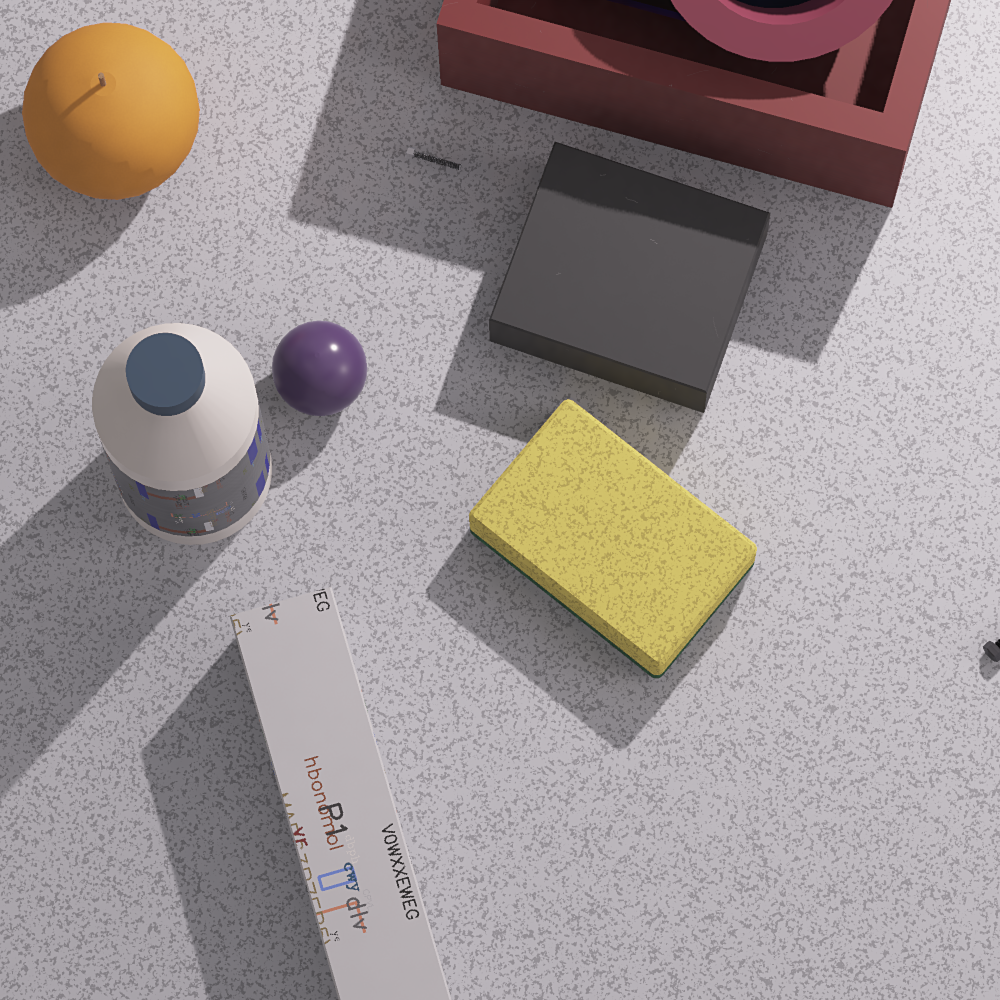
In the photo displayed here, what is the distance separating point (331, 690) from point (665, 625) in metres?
0.140

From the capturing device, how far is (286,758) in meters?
1.796

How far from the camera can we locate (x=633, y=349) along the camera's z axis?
1845 mm

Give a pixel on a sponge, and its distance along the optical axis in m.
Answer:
(612, 538), 1.832 m

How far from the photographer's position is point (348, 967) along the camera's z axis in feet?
5.824

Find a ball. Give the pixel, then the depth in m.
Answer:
(319, 368), 1.838 m

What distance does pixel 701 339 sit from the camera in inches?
72.68

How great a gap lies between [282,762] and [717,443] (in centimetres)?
23.2

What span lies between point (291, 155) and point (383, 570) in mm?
186

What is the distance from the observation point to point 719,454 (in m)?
1.867

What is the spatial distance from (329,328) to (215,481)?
4.17 inches

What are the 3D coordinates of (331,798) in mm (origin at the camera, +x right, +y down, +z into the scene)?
(-68, 120, 1792)

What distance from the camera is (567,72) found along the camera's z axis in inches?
72.74

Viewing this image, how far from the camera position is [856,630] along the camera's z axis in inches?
72.76

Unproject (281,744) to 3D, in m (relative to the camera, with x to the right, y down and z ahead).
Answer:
(-0.088, 0.099, 1.798)

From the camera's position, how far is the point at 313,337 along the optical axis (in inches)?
72.52
